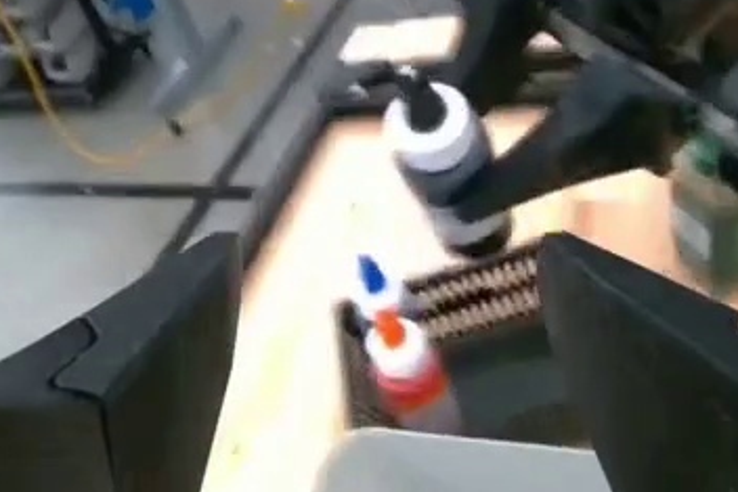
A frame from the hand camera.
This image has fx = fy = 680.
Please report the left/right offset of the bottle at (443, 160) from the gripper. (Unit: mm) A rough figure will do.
I'd say 29 mm to the right.

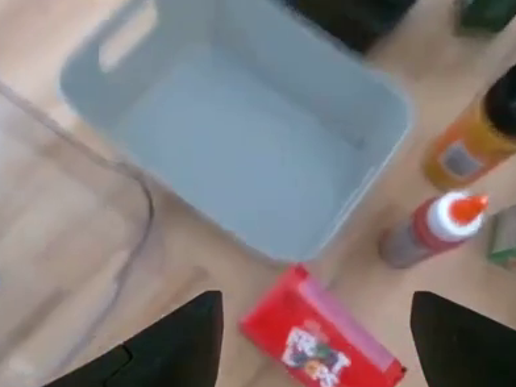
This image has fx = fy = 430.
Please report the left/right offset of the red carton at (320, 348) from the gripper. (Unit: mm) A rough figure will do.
I'd say 7 mm to the right.

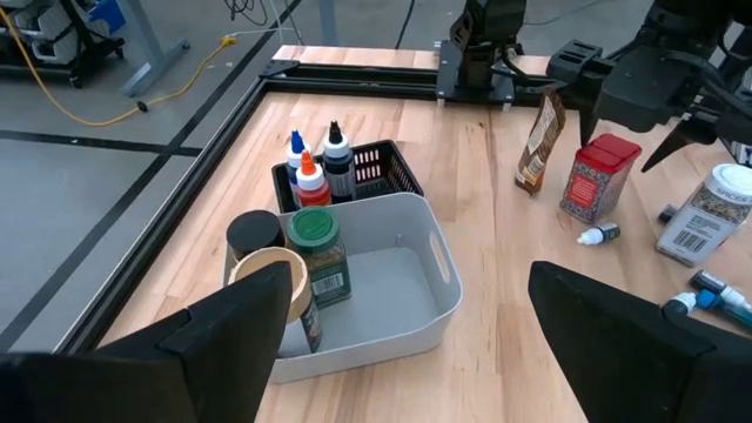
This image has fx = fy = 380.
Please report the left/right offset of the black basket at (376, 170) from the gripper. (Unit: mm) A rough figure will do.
I'd say 15 mm to the left.

